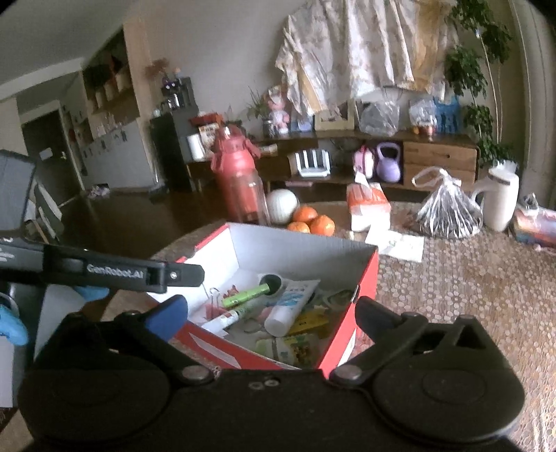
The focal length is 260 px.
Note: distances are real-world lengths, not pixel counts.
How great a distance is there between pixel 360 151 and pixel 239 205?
1.381m

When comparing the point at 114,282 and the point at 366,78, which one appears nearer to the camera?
the point at 114,282

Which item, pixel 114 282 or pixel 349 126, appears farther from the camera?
pixel 349 126

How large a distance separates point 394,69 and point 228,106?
5.079 feet

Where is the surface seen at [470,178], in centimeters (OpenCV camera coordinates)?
(122.7, -36.7, 123.1)

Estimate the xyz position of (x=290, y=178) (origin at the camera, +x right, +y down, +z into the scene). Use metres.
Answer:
(0.141, -0.458, 1.993)

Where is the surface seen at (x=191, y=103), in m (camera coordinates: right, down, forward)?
(-0.852, -1.408, 2.366)

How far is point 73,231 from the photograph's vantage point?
256.3 centimetres

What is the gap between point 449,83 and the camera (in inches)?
44.96

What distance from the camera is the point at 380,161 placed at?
1.571 meters

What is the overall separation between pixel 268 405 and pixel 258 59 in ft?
7.709

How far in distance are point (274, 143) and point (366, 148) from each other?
732 millimetres

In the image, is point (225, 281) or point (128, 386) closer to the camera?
point (128, 386)

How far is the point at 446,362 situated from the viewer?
0.052 m

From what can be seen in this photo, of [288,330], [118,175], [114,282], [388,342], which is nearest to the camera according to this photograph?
[388,342]

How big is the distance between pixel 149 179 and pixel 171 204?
0.786 metres

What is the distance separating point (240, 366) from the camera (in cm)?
27.2

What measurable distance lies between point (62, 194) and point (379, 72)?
526.6 cm

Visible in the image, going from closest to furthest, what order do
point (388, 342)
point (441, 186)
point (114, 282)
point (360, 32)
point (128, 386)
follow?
point (128, 386)
point (388, 342)
point (114, 282)
point (441, 186)
point (360, 32)

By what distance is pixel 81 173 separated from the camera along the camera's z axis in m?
3.958

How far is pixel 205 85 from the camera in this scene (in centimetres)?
219.8

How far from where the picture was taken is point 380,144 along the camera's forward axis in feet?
5.006

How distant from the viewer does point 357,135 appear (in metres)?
1.590
